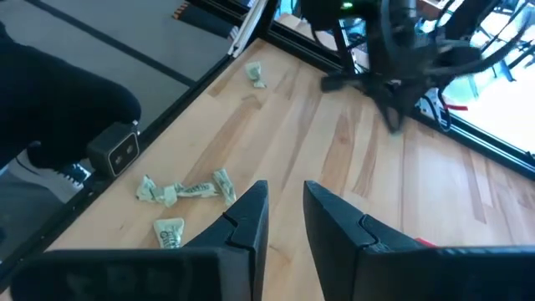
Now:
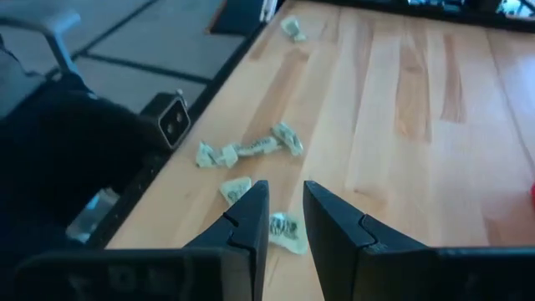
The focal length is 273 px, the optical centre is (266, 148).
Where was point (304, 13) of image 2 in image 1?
[269, 59]
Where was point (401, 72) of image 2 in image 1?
[334, 140]
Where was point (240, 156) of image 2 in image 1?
[179, 197]
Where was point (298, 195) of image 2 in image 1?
hidden
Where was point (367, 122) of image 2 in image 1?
[295, 183]
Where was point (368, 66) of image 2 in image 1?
[309, 128]
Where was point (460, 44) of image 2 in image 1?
[383, 125]
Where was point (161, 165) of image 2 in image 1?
[101, 190]
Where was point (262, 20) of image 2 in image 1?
[230, 54]
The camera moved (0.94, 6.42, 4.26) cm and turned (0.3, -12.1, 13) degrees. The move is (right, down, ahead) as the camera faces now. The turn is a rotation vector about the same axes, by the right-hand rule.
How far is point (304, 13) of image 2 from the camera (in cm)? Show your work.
Same point in image 1: (269, 59)
Lens distortion: small
Without the rotation = (269, 59) rotated by (-0.3, 12.1, -13) degrees = (307, 54)
Disparity in y = 54 - 13 = 41 px
Pixels from centre = 54 - 148 = -94 px
Depth = (focal length × move down - pixels from centre × move ahead) / disparity = (273 × 6.42 - (-94) × 4.26) / 41 = (1752.66 - (-400.44)) / 41 = 2153.1 / 41 = 52.5 cm
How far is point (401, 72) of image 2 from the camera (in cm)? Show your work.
Same point in image 1: (334, 140)
Lens distortion: small
Without the rotation = (334, 140) rotated by (-0.3, 12.1, -13) degrees = (395, 118)
Disparity in y = 118 - 72 = 46 px
Pixels from centre = 118 - 148 = -30 px
Depth = (focal length × move down - pixels from centre × move ahead) / disparity = (273 × 6.42 - (-30) × 4.26) / 46 = (1752.66 - (-127.8)) / 46 = 1880.46 / 46 = 40.9 cm
